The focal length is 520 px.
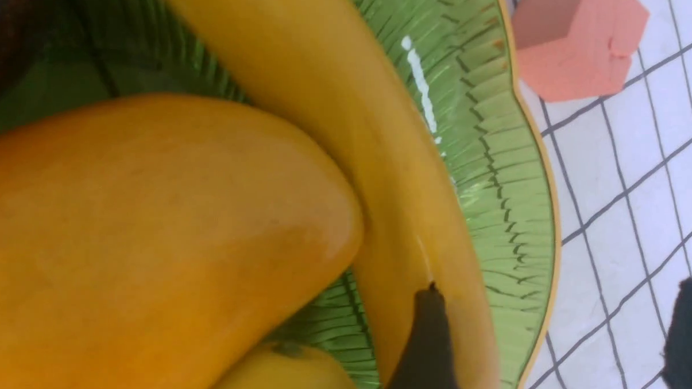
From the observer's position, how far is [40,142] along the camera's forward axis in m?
0.090

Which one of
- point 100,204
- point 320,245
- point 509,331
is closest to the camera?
point 100,204

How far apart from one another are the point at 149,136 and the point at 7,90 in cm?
6.1

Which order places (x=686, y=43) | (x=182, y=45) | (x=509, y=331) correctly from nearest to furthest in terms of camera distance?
1. (x=182, y=45)
2. (x=509, y=331)
3. (x=686, y=43)

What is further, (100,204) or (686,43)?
(686,43)

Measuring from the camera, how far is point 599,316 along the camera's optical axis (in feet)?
0.854

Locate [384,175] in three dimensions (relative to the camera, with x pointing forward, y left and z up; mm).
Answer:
(115, -9, 4)

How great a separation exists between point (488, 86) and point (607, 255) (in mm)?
148

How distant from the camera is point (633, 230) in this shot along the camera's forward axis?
277mm

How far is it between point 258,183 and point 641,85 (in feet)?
0.863

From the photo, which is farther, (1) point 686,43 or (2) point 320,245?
(1) point 686,43

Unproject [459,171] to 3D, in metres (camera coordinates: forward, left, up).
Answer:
(0.172, -0.037, 0.008)

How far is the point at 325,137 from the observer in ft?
0.394

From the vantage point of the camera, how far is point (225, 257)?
9.7 centimetres

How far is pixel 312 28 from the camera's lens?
10.9cm

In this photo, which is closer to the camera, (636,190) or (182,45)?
(182,45)

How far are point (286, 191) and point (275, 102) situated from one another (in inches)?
1.05

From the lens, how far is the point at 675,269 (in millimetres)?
299

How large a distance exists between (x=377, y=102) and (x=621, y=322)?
225mm

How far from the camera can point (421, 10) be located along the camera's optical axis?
15.5 cm

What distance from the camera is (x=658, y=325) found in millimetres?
287

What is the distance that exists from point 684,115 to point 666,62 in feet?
0.114

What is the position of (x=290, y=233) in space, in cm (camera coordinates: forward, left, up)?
(10.5, 1.1, -0.8)
